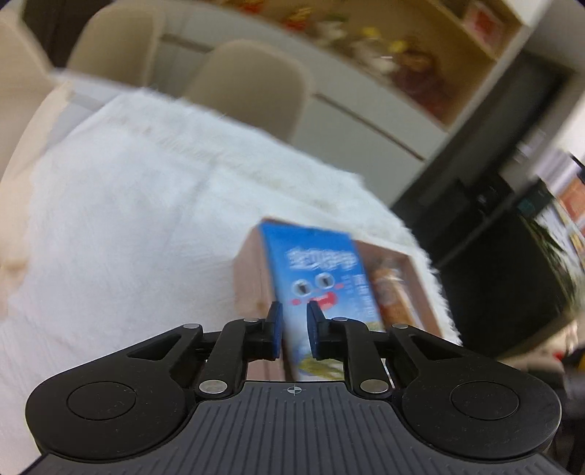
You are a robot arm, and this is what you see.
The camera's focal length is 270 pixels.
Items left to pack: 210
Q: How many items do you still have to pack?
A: I still have 210 items to pack.
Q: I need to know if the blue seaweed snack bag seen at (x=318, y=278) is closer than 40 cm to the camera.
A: yes
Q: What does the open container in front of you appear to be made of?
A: It appears to be made of brown cardboard.
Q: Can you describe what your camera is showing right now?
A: A black two-fingered gripper reaches in from the bottom of the view toward an open box holding a blue package and other items. The box rests on a pale surface, with beige rounded shapes that look like chair backs behind it. Shelving and a dark object on the right are blurred in the background.
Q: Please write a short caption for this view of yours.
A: A black gripper reaches toward an open box with a blue package inside.
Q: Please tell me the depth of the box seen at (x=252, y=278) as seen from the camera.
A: 22.0 cm
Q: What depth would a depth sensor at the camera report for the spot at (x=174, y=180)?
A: 30.4 cm
